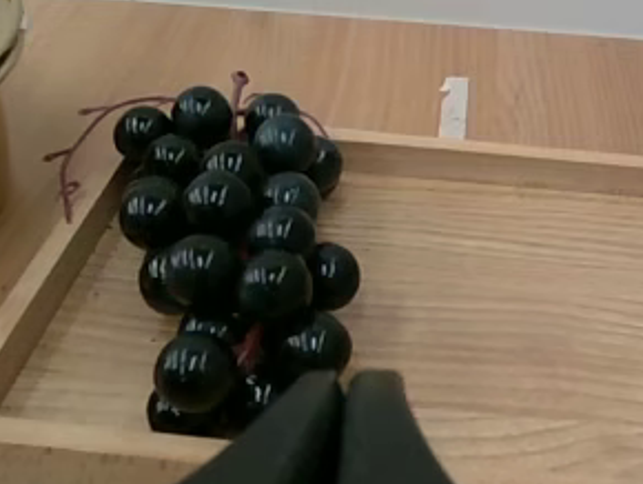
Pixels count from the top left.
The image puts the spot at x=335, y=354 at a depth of 242 mm.
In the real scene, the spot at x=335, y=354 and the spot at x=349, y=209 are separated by 102 mm, point to point.
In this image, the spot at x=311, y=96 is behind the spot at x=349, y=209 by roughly 82 mm.
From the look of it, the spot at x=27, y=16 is 484 mm from the camera.
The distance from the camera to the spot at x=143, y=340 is 287 mm.
